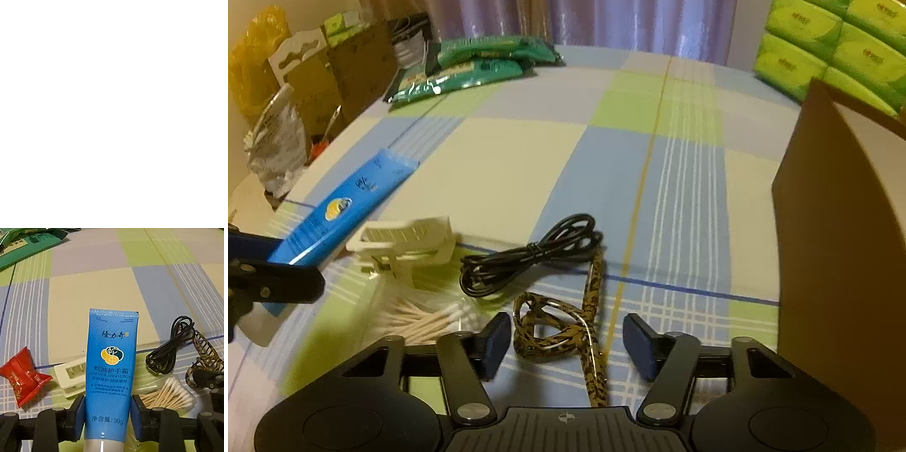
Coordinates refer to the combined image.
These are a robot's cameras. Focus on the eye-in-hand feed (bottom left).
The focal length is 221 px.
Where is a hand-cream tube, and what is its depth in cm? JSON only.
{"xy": [111, 371], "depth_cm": 16.0}
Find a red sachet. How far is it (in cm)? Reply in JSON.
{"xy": [22, 377], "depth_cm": 22.8}
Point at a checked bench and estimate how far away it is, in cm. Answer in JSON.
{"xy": [89, 288], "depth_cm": 34.0}
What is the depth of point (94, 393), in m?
0.15
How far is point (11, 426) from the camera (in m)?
0.08
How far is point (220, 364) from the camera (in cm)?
24.0
